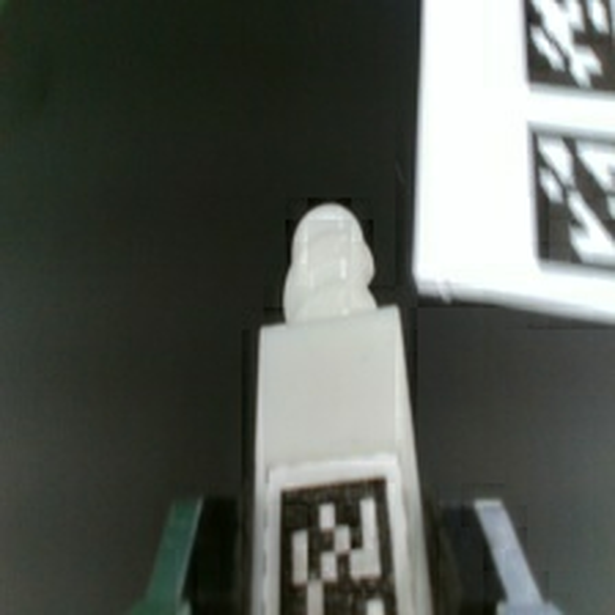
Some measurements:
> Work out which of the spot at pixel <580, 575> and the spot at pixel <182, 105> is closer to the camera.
spot at pixel <580, 575>
